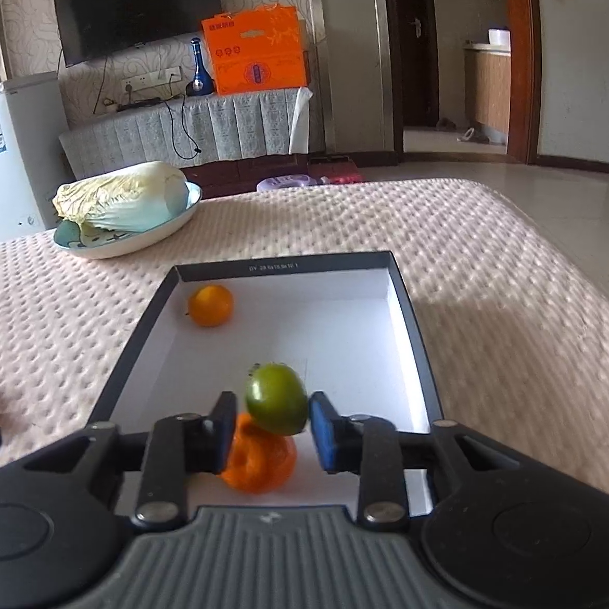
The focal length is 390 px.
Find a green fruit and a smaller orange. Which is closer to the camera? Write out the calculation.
Green fruit: pixel (276, 396), depth ≈ 13.6 cm
Smaller orange: pixel (212, 302), depth ≈ 27.9 cm
Compare the depths: 13.6 < 27.9
Closer: green fruit
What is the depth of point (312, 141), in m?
1.905
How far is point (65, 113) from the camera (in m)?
1.841
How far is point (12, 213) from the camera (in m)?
1.580
